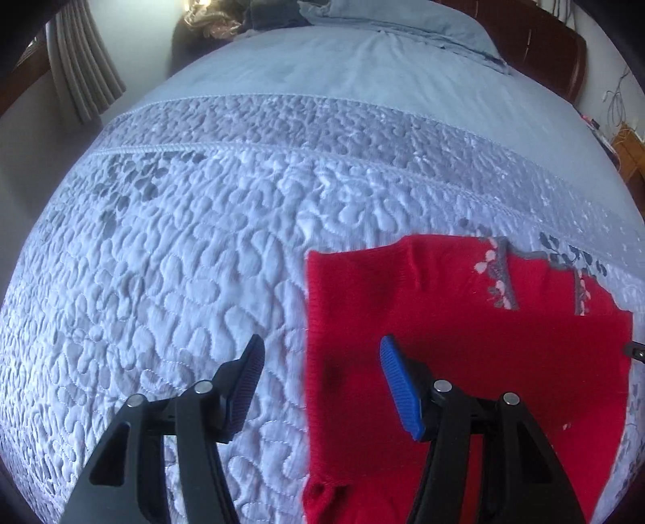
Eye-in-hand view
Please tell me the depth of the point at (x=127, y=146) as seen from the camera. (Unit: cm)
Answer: 25.7
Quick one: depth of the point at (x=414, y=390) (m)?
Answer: 0.076
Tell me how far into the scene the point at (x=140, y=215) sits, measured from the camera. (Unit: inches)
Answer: 7.8
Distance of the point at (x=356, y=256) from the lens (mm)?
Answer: 181
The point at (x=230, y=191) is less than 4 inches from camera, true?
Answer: no
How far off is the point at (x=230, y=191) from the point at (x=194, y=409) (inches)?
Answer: 7.9
